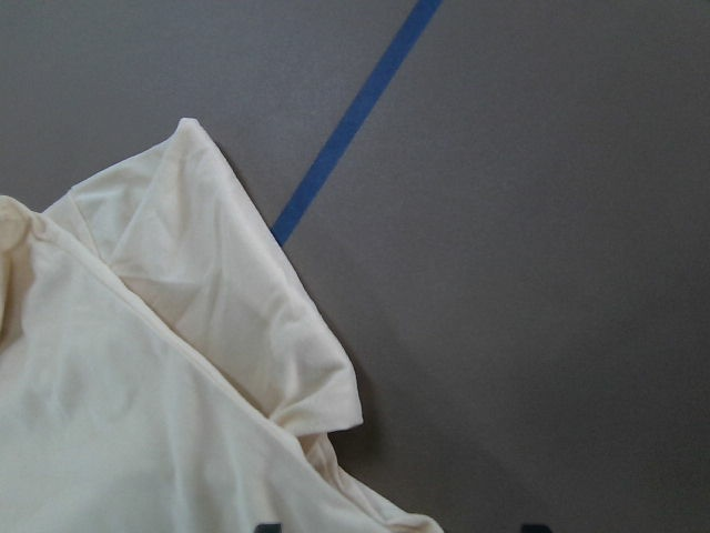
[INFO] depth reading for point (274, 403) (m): 0.197
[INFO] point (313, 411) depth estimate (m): 0.186
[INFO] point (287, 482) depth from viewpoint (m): 0.186
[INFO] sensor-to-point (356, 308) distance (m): 0.209
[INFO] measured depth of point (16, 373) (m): 0.249
